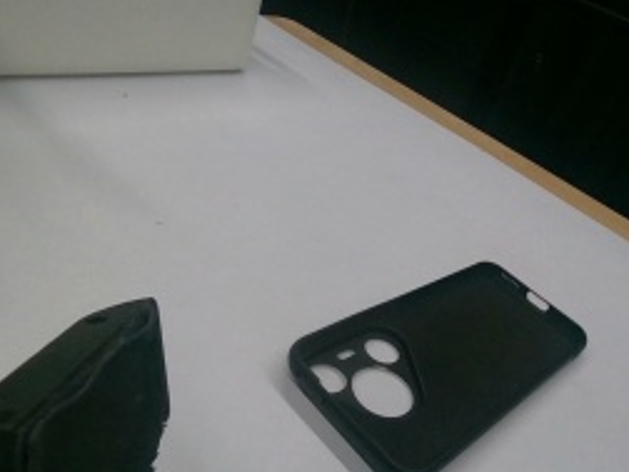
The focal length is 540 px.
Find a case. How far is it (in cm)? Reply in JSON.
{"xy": [470, 338], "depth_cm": 28.0}
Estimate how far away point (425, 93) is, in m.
1.668
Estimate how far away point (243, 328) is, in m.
0.246
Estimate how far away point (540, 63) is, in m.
1.522
